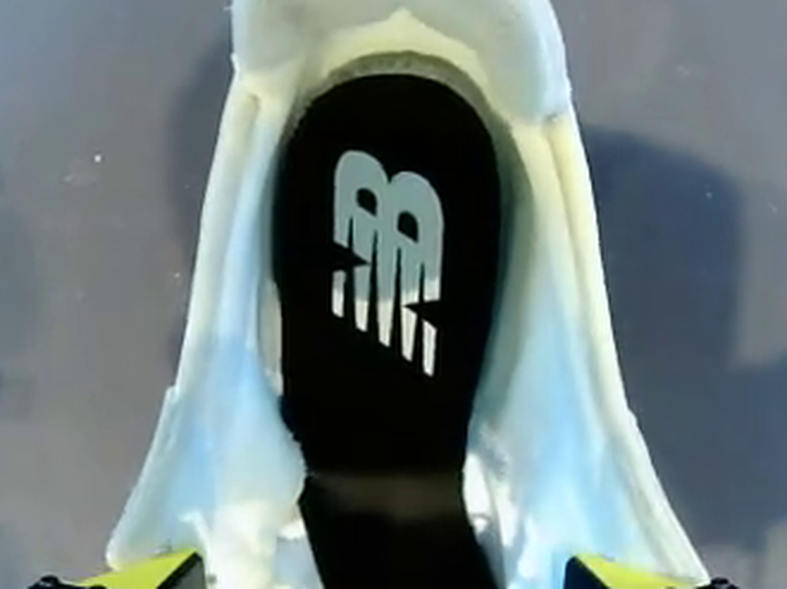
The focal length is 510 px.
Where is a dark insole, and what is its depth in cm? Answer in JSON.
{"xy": [387, 189], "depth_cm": 12.2}
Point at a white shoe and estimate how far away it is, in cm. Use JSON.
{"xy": [399, 335], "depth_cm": 13.7}
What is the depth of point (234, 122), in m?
0.08
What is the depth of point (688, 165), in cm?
15.6
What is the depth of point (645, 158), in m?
0.16
